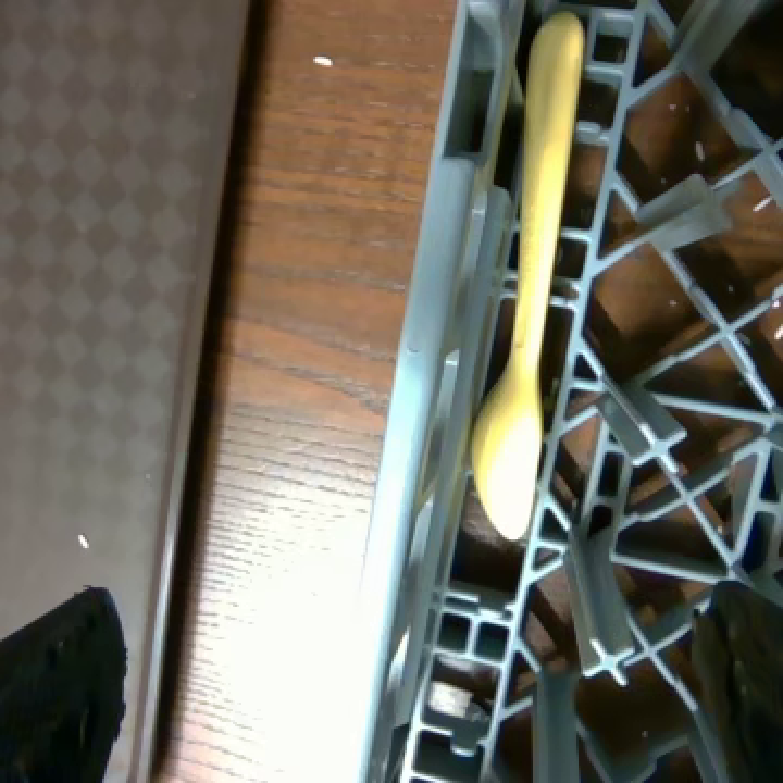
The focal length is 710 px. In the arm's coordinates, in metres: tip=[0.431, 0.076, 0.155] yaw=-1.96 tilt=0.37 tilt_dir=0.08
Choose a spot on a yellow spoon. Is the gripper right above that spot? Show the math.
Yellow spoon: pixel (507, 431)
Where the gripper would land: (472, 457)
Error right in the image: about 0.011 m
Error up in the image: about 0.009 m
Image right, in the arm's axes = (cos(yaw), sin(yaw)) = (cos(-1.96), sin(-1.96)) = (-0.379, -0.925)
Image up, in the arm's axes = (-sin(yaw), cos(yaw)) = (0.925, -0.379)
Move = error right * image right + error up * image up = 0.011 * (-0.379, -0.925) + 0.009 * (0.925, -0.379) = (0.004, -0.014) m
Target = tip + move = (0.431, 0.076) + (0.004, -0.014) = (0.435, 0.062) m
Distance to move = sqrt(0.004^2 + (-0.014)^2) = 0.015 m
Lined up (within 0.02 m)? 0.015 < 0.02, so yes
